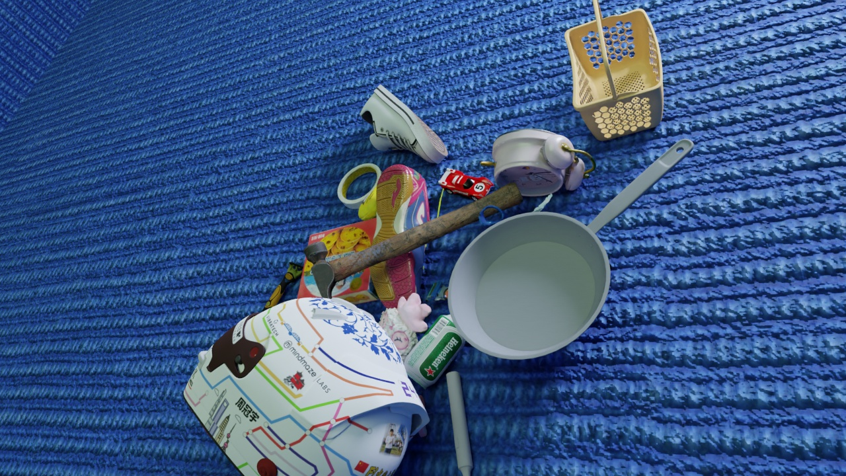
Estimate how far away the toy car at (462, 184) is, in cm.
100.5
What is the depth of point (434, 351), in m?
0.81
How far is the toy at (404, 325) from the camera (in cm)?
87.9
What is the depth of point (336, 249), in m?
1.00
